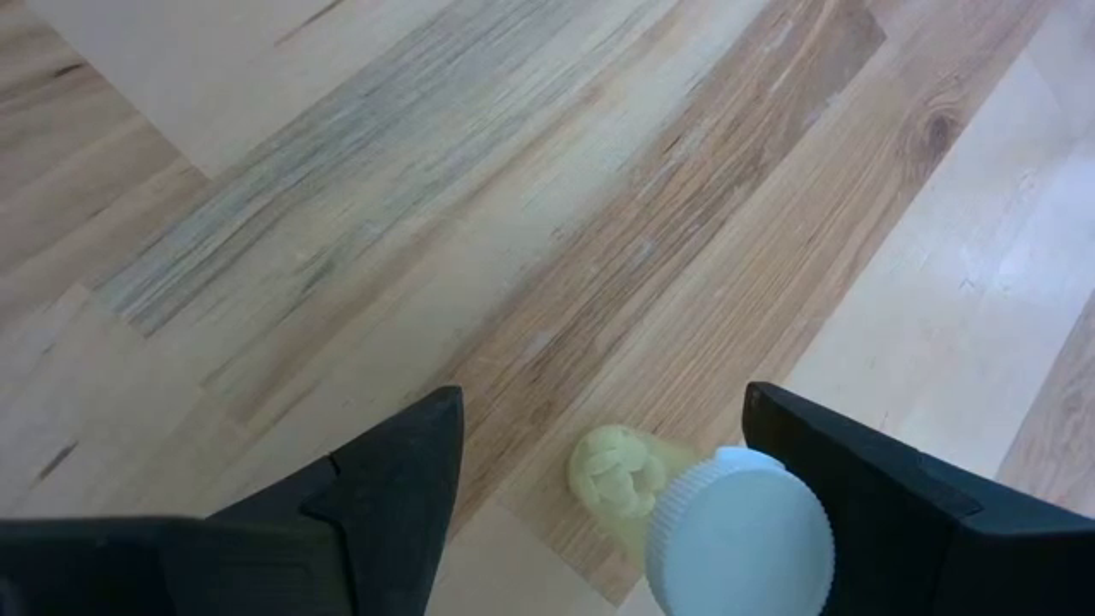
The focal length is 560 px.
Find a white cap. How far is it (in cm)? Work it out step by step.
Pixel: (739, 541)
Endpoints: (649, 531), (830, 531)
Span in pixels = 830 − 649 = 181 px
Physical span ≈ 2.3 cm
Depth = focal length × physical span ÷ span in pixels = 560 × 2.3 ÷ 181 = 7.1 cm
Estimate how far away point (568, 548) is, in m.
0.130
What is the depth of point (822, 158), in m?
0.167
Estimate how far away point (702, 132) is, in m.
0.152
